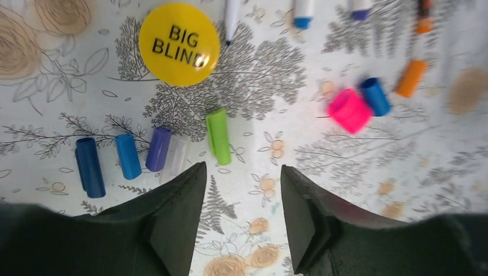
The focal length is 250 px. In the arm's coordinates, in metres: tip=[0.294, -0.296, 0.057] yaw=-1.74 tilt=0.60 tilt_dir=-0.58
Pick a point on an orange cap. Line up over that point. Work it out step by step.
Orange cap: at (417, 66)
Spot straight below the gripper: (228, 149)
Offset right in the picture ≈ 0.161 m
Offset up in the picture ≈ 0.060 m
Picture right, in the arm's axes = (cos(yaw), sin(yaw)) = (cos(-1.74), sin(-1.74)) = (-0.168, -0.986)
Picture up, in the arm's axes = (-sin(yaw), cos(yaw)) = (0.986, -0.168)
Move = offset right × picture right + offset up × picture up = 0.161 × (-0.168, -0.986) + 0.060 × (0.986, -0.168) = (0.032, -0.169) m
Target = tip + move = (0.294, -0.296) + (0.032, -0.169) = (0.326, -0.465) m
Distance to move = √(0.032² + (-0.169)²) = 0.172 m
Lined up before the move (within 0.02 m)? 0.172 ≥ 0.02, so no
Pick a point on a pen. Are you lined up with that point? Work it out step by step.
Pen: at (302, 11)
Spot straight below the gripper: (228, 149)
Offset right in the picture ≈ 0.052 m
Offset up in the picture ≈ 0.095 m
Picture right, in the arm's axes = (cos(yaw), sin(yaw)) = (cos(-1.74), sin(-1.74)) = (-0.168, -0.986)
Picture up, in the arm's axes = (-sin(yaw), cos(yaw)) = (0.986, -0.168)
Move = offset right × picture right + offset up × picture up = 0.052 × (-0.168, -0.986) + 0.095 × (0.986, -0.168) = (0.085, -0.067) m
Target = tip + move = (0.294, -0.296) + (0.085, -0.067) = (0.379, -0.363) m
Distance to move = √(0.085² + (-0.067)²) = 0.108 m
Lined up (within 0.02 m)? 0.108 ≥ 0.02, so no
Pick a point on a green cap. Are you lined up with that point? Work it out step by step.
Green cap: at (216, 119)
Spot straight below the gripper: (228, 149)
Offset right in the picture ≈ -0.008 m
Offset up in the picture ≈ 0.024 m
Picture right, in the arm's axes = (cos(yaw), sin(yaw)) = (cos(-1.74), sin(-1.74)) = (-0.168, -0.986)
Picture up, in the arm's axes = (-sin(yaw), cos(yaw)) = (0.986, -0.168)
Move = offset right × picture right + offset up × picture up = -0.008 × (-0.168, -0.986) + 0.024 × (0.986, -0.168) = (0.025, 0.004) m
Target = tip + move = (0.294, -0.296) + (0.025, 0.004) = (0.319, -0.292) m
Distance to move = √(0.025² + 0.004²) = 0.025 m
Lined up (within 0.02 m)? 0.025 ≥ 0.02, so no
